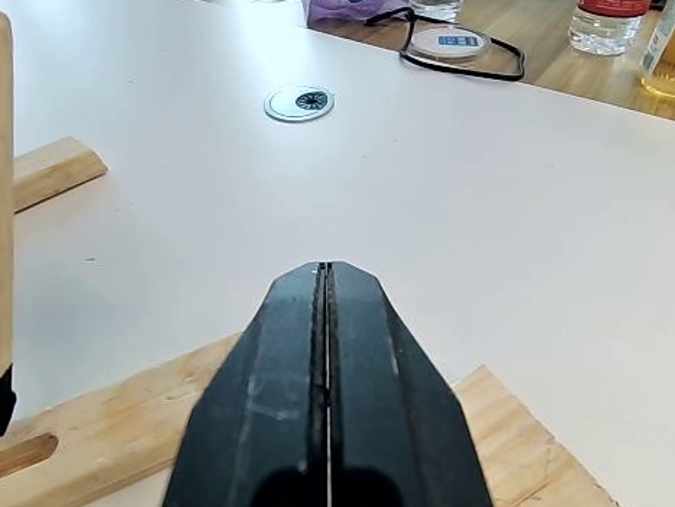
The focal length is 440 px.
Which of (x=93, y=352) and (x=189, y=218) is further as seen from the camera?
(x=189, y=218)

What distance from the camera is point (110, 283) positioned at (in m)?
0.246

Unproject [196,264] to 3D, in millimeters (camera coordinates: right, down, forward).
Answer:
(-83, 6, 254)

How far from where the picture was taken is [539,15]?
0.528 m

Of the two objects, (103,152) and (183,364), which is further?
(103,152)

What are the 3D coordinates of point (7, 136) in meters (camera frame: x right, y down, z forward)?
(-0.108, -0.038, 0.141)

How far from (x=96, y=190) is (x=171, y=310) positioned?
0.132 meters

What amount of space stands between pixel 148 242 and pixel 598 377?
25.0 centimetres

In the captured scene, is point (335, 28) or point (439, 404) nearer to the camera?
point (439, 404)

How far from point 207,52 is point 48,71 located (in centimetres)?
15.9

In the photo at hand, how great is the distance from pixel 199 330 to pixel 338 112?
0.223 m

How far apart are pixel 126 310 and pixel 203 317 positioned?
1.70 inches

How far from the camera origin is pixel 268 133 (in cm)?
34.5

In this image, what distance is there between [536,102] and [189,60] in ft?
1.079

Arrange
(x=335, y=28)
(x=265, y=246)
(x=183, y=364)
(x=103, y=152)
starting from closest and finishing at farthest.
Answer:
(x=183, y=364), (x=265, y=246), (x=103, y=152), (x=335, y=28)

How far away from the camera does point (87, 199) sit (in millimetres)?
298

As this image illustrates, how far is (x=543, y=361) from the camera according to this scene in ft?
0.675

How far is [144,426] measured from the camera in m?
0.171

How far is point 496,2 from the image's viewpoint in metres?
0.563

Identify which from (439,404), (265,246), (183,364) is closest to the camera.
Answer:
(439,404)

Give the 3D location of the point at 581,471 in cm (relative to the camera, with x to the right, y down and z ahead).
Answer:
(8.0, 7.2, 14.8)

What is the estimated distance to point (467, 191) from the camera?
0.291m

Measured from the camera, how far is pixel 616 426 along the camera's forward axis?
18.5 centimetres
